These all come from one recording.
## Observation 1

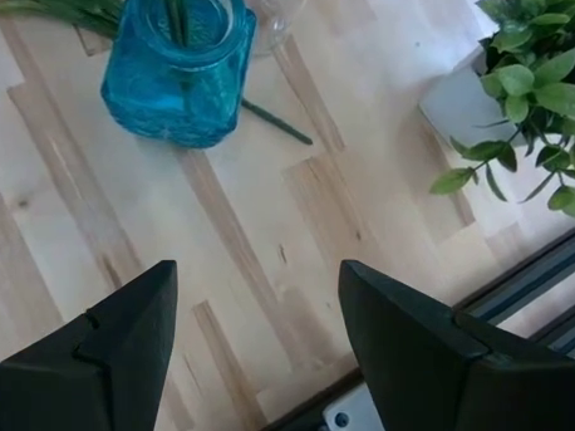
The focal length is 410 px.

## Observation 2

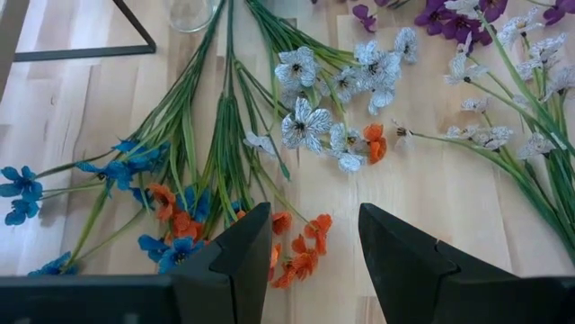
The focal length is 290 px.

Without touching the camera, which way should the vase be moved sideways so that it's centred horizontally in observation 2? right
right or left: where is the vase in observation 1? left
